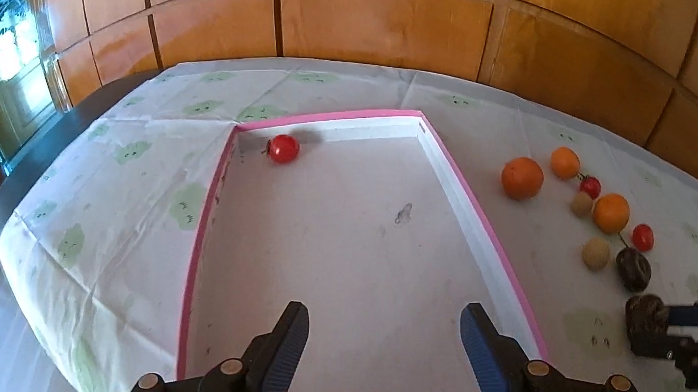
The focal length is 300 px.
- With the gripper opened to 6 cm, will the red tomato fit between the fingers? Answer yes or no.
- yes
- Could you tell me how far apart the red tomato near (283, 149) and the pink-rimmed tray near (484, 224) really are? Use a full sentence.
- The red tomato and the pink-rimmed tray are 17.6 cm apart.
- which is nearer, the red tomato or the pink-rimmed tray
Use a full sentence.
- Out of the red tomato and the pink-rimmed tray, closest to the camera is the pink-rimmed tray.
